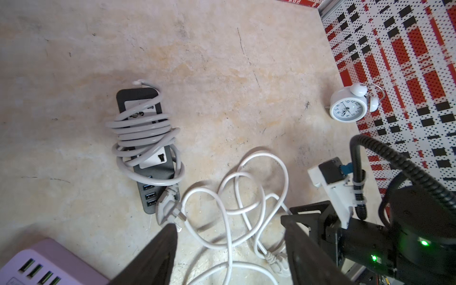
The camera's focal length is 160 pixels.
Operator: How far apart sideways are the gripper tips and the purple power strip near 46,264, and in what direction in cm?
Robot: Measured left/right from the fingertips, the purple power strip near 46,264 sits 20.0 cm to the left.
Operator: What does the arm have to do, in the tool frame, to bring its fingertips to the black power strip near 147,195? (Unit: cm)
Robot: In the gripper's frame, the offset from the fingertips to the black power strip near 147,195 is 11.3 cm to the left, 7.3 cm down and 10.2 cm forward.
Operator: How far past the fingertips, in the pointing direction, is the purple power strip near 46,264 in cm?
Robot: Along the gripper's pointing direction, the purple power strip near 46,264 lies ahead of the fingertips by 3.6 cm.
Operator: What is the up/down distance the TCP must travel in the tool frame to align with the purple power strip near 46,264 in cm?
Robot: For the arm to point straight at the purple power strip near 46,264, its up/down shift in the gripper's own frame is 10.2 cm down.
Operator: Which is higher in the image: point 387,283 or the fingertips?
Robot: The fingertips are higher in the image.
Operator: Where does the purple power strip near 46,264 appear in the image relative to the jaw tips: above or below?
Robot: The purple power strip near 46,264 appears below the jaw tips in the image.
